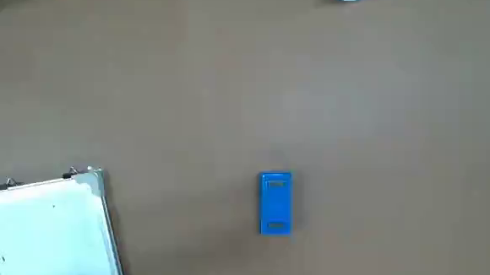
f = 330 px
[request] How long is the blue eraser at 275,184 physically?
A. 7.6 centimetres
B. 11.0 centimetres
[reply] B
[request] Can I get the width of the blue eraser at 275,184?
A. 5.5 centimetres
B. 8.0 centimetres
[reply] A
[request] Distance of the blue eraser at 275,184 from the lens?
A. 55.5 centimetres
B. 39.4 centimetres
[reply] A
